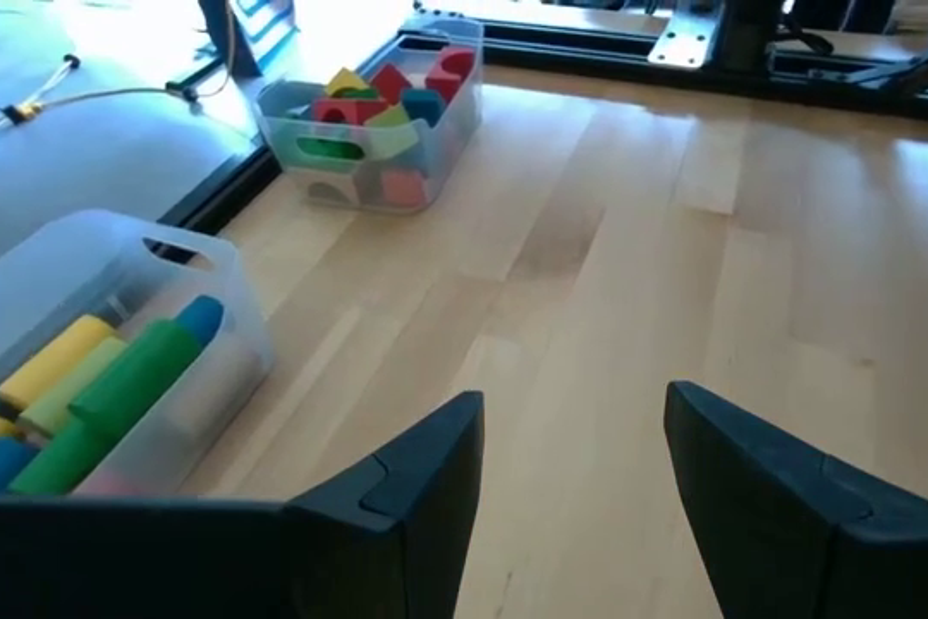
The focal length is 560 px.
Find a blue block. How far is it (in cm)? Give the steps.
Location: (421, 100)
Opposite edges: (402, 96), (442, 112)
Size in the image = √((442 − 402)² + (112 − 96)²) = 43 px
Actual size ≈ 3.3 cm
Depth = focal length × actual size ÷ size in the image = 560 × 3.3 ÷ 43 = 43.0 cm
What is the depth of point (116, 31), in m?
3.029
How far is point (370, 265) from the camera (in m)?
0.413
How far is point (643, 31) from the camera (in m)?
0.627
